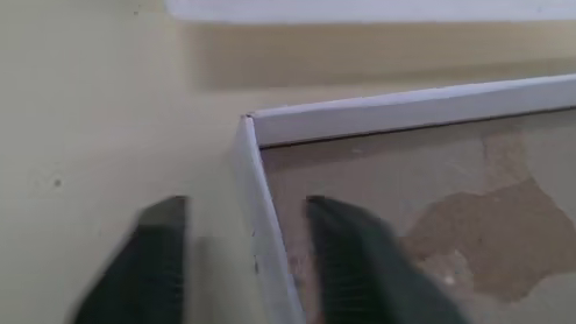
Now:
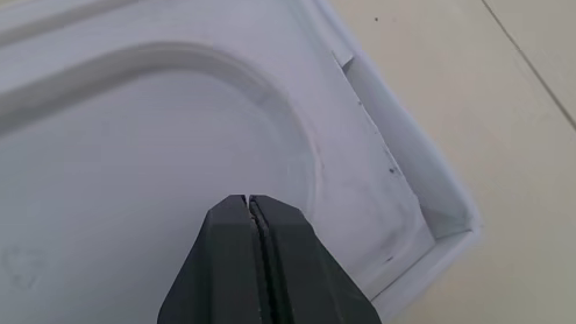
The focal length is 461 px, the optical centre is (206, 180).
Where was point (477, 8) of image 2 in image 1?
out of view
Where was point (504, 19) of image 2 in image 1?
out of view
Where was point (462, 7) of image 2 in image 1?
out of view
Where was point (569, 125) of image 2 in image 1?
out of view
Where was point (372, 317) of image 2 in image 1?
on the gripper
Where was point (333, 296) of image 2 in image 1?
on the gripper
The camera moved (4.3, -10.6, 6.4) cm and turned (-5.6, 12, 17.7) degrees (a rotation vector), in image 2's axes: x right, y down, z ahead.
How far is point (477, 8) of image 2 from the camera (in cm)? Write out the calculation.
In image 1: out of view, so can't triangulate
Estimated depth ≈ 18.4 cm
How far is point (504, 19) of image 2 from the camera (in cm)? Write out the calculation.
In image 1: out of view, so can't triangulate
Estimated depth ≈ 18.7 cm
